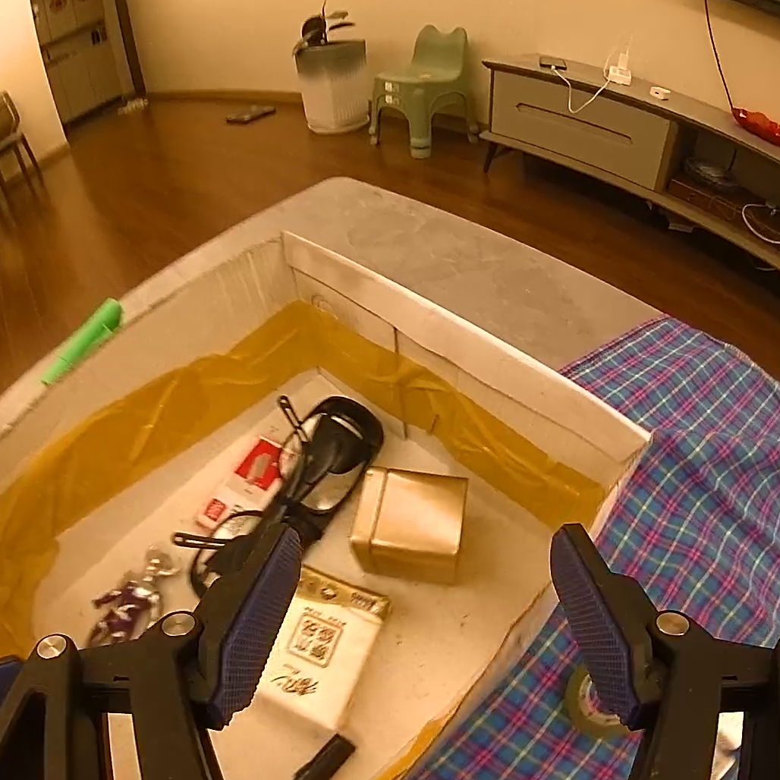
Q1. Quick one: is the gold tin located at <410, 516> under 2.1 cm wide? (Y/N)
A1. N

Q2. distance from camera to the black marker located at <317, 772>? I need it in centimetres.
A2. ~17.2 cm

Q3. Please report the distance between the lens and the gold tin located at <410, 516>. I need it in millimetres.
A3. ~221 mm

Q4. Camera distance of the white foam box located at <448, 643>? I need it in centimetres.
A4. ~22.4 cm

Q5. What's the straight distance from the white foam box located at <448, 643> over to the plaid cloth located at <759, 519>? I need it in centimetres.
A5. ~22.0 cm

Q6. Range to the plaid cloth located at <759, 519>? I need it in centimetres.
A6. ~24.9 cm

